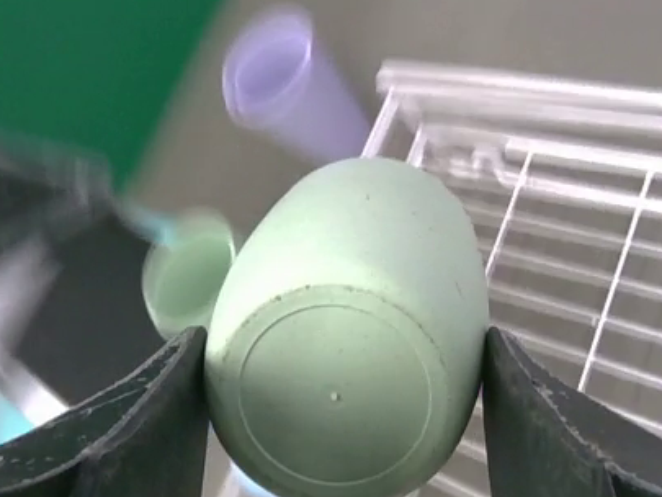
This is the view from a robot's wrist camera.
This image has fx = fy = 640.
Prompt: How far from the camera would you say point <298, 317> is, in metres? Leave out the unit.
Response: 0.121

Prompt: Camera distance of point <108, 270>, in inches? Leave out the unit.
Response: 28.6

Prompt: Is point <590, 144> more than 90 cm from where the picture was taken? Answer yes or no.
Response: No.

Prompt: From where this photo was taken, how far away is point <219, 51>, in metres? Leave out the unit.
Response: 0.786

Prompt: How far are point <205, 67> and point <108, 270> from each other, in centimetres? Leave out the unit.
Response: 26.9

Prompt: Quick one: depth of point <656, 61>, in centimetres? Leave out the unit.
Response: 47.4

